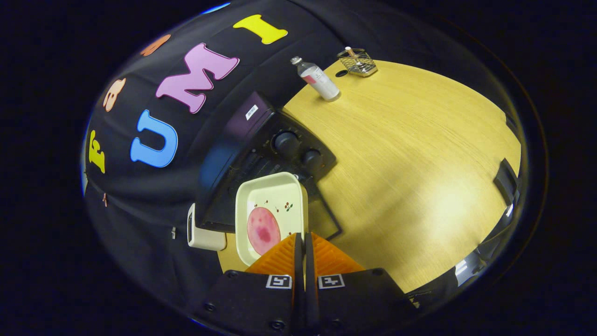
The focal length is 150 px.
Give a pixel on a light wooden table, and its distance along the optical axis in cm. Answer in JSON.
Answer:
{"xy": [419, 163], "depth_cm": 20.7}

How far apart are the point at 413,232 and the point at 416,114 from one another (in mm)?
266

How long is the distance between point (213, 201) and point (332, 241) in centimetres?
24.9

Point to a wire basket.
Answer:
[356, 62]

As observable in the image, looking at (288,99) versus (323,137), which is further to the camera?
(288,99)

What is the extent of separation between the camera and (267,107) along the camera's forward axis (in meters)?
0.213

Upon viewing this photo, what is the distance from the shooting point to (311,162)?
0.268 meters

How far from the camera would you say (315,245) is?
11.6 centimetres

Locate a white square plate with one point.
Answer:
[273,196]

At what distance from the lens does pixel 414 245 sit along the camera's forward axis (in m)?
0.161

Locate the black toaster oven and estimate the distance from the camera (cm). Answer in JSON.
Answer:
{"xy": [251, 144], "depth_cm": 21.3}

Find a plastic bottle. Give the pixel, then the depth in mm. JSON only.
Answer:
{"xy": [320, 79], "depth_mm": 347}

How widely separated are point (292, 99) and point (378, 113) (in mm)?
479

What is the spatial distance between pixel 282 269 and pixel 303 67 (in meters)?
0.467

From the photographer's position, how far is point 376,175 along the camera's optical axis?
0.261m

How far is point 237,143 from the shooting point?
0.233 m

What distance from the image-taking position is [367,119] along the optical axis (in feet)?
1.051

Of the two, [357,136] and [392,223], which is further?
[357,136]

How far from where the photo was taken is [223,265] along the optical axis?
0.502 m

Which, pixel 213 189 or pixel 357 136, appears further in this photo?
pixel 357 136

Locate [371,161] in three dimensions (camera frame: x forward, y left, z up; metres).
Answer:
(0.277, -0.135, 0.028)

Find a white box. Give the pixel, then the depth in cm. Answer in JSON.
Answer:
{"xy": [202, 235], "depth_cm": 45.7}

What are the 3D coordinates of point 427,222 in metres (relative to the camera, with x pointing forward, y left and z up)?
(0.162, -0.189, -0.085)
